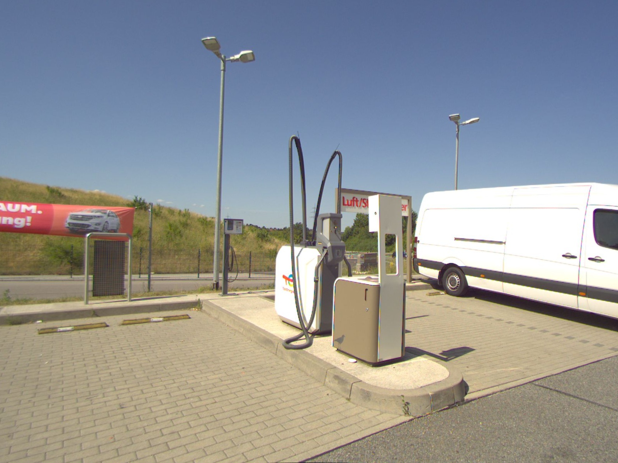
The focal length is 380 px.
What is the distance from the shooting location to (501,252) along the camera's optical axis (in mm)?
8161

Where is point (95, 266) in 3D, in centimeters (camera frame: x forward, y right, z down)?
(657, -364, 58)

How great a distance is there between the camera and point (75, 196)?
119ft

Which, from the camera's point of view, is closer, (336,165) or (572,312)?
(336,165)

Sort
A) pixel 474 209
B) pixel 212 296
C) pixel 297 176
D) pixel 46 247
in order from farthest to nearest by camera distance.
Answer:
pixel 46 247 > pixel 474 209 > pixel 212 296 > pixel 297 176

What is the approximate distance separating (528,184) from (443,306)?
3.06 m

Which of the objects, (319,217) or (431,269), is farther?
(431,269)

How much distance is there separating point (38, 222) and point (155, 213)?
35537 mm

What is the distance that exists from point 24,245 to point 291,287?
960 inches

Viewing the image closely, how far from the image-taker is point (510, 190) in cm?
817

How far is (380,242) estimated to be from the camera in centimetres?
377

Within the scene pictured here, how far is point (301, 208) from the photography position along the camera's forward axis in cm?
520

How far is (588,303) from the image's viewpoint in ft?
21.8

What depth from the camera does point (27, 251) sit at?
73.3ft

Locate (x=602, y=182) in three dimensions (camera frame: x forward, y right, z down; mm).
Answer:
(6705, 5243, -844)

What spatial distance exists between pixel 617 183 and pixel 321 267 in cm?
598

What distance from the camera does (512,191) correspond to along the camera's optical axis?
26.6 feet

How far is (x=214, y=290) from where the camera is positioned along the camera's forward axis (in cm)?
787

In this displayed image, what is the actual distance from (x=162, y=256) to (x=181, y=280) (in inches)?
526

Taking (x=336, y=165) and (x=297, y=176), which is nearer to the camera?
(x=297, y=176)

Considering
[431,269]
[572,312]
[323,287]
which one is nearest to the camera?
[323,287]

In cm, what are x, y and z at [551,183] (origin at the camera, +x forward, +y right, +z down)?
(743, 479, -92)

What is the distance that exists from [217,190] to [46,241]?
66.7ft
